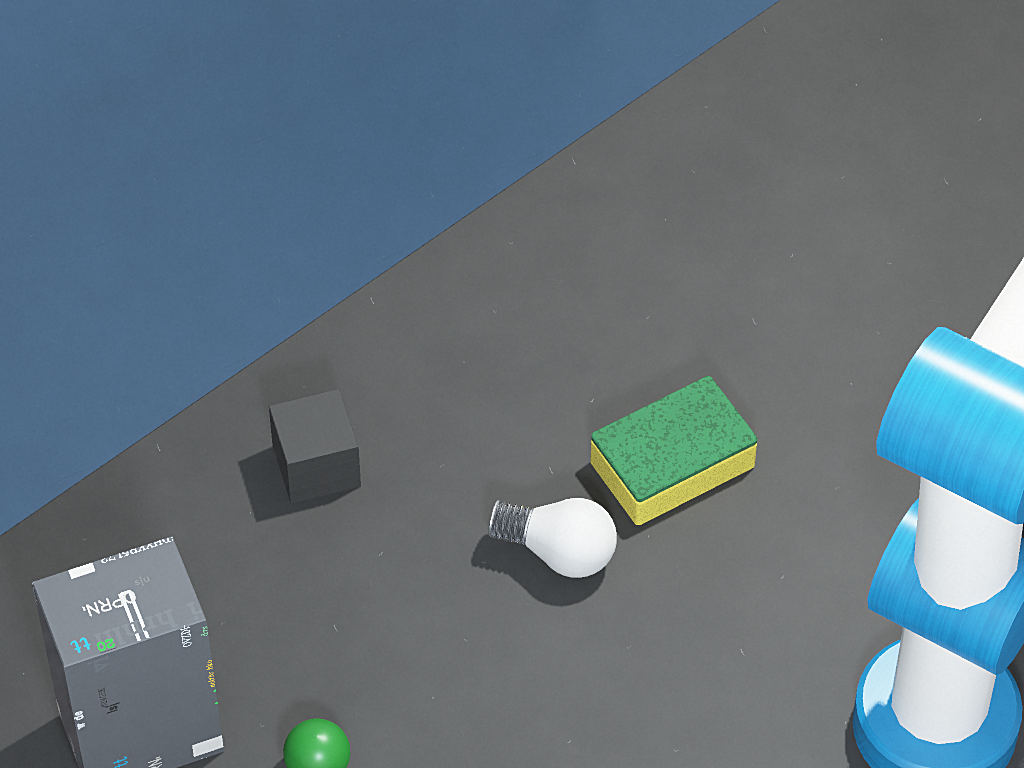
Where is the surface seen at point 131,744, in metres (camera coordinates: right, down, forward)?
(-0.239, 0.227, 2.244)

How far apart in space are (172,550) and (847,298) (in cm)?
56.8

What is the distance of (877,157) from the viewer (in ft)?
8.453

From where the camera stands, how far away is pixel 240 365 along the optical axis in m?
3.410

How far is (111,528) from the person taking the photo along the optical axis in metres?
2.394

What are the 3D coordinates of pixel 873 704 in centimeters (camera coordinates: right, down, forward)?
(23.1, 20.5, 227.7)

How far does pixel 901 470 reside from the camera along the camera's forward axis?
95.32 inches

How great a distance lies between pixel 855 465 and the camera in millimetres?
2423

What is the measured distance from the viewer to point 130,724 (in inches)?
87.58

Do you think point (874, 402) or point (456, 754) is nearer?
point (456, 754)

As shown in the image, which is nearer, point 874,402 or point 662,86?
point 874,402

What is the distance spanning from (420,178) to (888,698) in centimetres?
136.5

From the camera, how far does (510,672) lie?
7.645 ft

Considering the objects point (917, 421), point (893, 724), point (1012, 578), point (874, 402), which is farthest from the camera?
point (874, 402)

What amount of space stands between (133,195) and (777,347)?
3.932 feet

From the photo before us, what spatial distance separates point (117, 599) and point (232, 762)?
0.177m

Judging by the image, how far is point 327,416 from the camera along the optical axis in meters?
2.387
